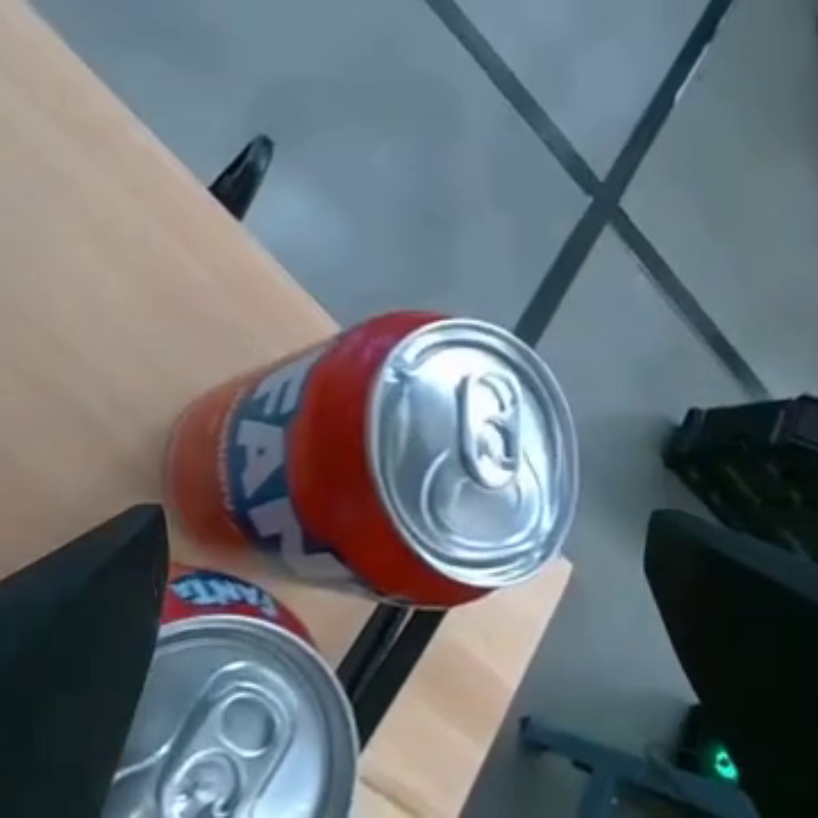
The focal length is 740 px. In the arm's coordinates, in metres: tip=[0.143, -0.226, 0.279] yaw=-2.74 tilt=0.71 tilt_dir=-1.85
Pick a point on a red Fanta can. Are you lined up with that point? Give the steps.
Red Fanta can: at (376, 457)
Where the gripper would land if it went straight down: (296, 535)
Error right in the picture ≈ 0.006 m
Error up in the picture ≈ 0.014 m
Picture right, in the arm's axes = (cos(yaw), sin(yaw)) = (cos(-2.74), sin(-2.74)) = (-0.920, -0.391)
Picture up, in the arm's axes = (-sin(yaw), cos(yaw)) = (0.391, -0.920)
Move = error right × picture right + error up × picture up = 0.006 × (-0.920, -0.391) + 0.014 × (0.391, -0.920) = (0.000, -0.015) m
New position = tip + move = (0.143, -0.226) + (0.000, -0.015) = (0.143, -0.241) m
Distance to move = √(0.000² + (-0.015)²) = 0.015 m
Lined up (within 0.02 m)? 0.015 < 0.02, so yes
